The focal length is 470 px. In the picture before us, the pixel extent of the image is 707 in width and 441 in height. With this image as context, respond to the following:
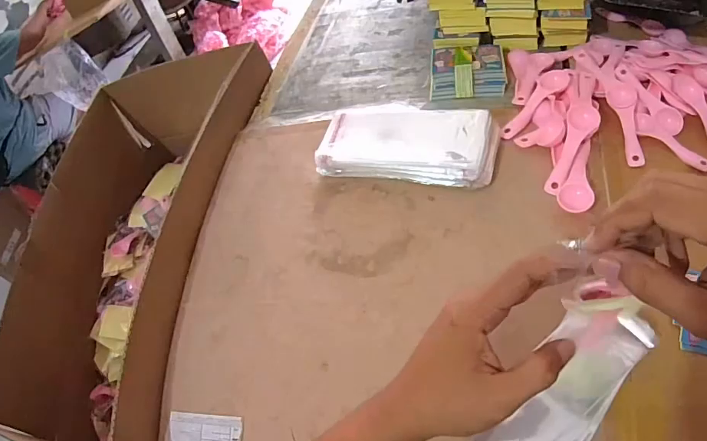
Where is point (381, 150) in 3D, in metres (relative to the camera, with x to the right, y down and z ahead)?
(0.028, -0.073, 0.496)

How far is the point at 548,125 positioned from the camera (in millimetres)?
467

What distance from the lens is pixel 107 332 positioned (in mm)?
699

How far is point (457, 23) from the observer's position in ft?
1.895

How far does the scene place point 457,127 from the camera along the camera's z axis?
48.1 cm

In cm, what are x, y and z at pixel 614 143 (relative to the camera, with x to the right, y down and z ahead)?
(27.7, -9.3, 45.6)

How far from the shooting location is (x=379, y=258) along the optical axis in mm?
457

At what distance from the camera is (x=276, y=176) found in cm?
57.2

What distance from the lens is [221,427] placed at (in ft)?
1.365

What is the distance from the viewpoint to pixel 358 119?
0.528 m

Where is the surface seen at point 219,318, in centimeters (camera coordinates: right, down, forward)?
(-14.6, 9.6, 48.0)

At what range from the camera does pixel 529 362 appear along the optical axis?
0.237 metres
